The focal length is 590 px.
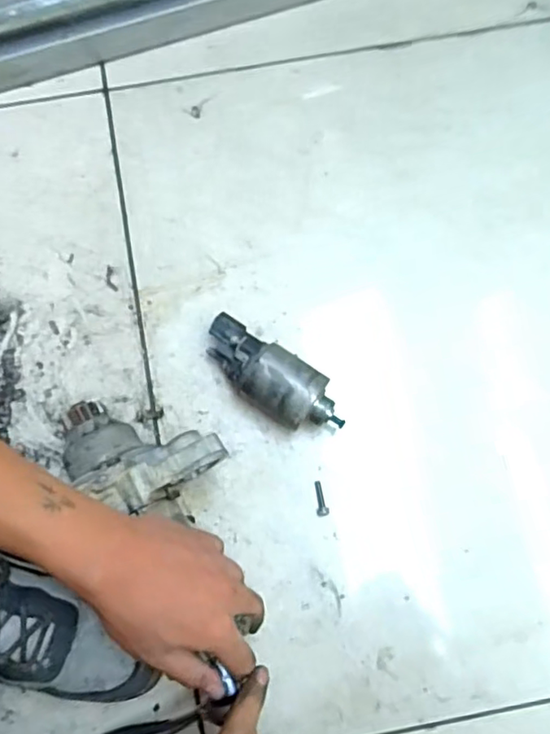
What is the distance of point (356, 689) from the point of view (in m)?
0.46

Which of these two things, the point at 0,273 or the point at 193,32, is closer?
the point at 0,273

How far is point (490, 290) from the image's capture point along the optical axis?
54.2 centimetres

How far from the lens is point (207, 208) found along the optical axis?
55.1 centimetres

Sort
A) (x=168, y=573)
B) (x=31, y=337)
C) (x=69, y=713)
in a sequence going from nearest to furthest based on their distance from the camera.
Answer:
(x=168, y=573) → (x=69, y=713) → (x=31, y=337)

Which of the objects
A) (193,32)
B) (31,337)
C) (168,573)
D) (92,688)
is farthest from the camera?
(193,32)

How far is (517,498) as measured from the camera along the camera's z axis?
49.9 cm

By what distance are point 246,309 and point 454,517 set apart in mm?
256

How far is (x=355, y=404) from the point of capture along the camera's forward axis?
519 millimetres

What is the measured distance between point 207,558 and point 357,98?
45.5 centimetres

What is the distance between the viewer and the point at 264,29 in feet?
1.97

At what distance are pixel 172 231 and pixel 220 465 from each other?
0.22m

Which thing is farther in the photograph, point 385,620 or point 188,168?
point 188,168

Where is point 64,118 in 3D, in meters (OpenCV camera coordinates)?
(-0.203, -0.240, 0.569)

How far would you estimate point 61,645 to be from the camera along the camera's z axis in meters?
0.41

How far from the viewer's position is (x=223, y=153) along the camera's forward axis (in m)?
0.57

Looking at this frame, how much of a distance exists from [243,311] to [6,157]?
277 millimetres

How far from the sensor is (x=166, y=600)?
1.159 ft

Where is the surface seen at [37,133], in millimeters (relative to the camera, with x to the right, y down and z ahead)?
(-228, -224, 565)

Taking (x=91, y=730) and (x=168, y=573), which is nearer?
(x=168, y=573)

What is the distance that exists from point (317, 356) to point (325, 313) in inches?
1.56

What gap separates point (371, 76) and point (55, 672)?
59.0 cm

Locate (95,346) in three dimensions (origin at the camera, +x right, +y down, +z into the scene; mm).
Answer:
(-160, -18, 520)
